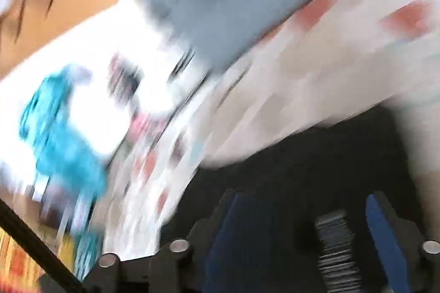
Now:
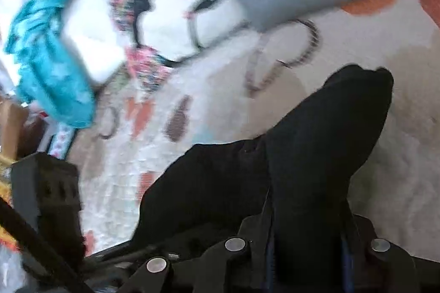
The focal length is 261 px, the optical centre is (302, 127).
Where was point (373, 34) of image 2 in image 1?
[271, 49]
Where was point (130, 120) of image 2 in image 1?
[140, 172]
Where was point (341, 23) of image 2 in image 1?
[257, 52]
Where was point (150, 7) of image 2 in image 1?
[141, 81]
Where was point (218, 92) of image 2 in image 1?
[200, 119]
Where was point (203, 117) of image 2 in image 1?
[194, 137]
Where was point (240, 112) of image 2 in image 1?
[215, 120]
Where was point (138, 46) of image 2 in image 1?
[137, 112]
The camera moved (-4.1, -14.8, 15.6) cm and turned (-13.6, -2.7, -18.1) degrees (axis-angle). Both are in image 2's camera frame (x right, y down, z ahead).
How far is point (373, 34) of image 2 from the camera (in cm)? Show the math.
Same point in image 1: (271, 49)
Lens distortion: too large to triangulate
Depth by eye ≈ 22.7 cm
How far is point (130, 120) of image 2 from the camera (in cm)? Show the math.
Same point in image 1: (140, 172)
Lens distortion: too large to triangulate
Depth by eye ≈ 49.2 cm
